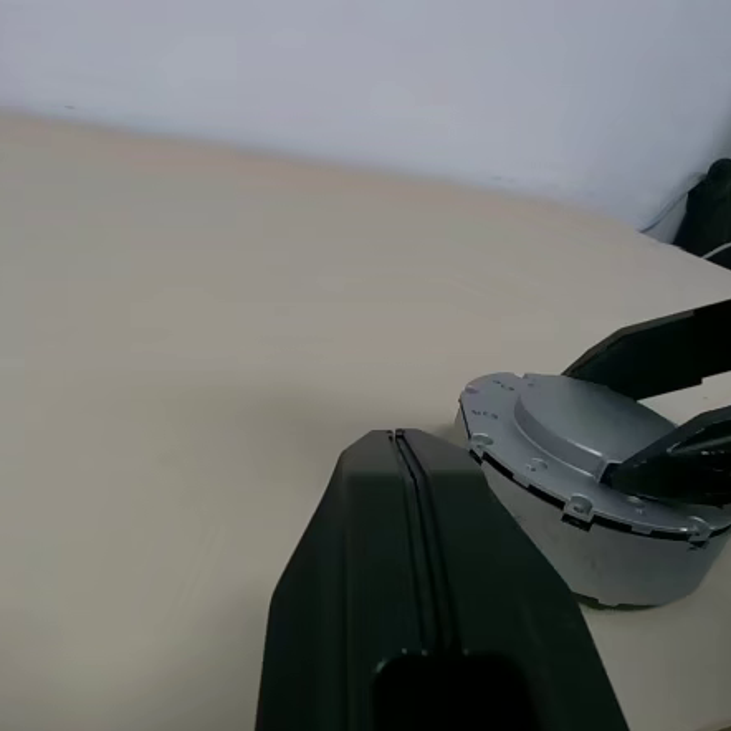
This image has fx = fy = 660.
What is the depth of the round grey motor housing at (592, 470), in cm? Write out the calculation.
Actual size ≈ 8.7 cm
Edges: (513, 373), (691, 591)
Size in the image = √((691 - 513)² + (591 - 373)²) = 281 px
Depth = focal length × actual size / size in the image = 660 × 8.7 / 281 = 20.4 cm
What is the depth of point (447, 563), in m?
0.064
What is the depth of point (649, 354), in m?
0.231
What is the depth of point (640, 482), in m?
0.179
